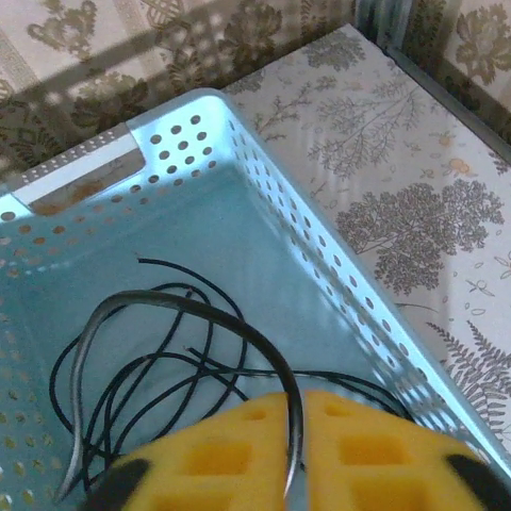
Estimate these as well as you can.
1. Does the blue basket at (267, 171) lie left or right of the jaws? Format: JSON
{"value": "left"}
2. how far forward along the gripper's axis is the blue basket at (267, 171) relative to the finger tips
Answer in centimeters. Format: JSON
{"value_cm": 18.8}
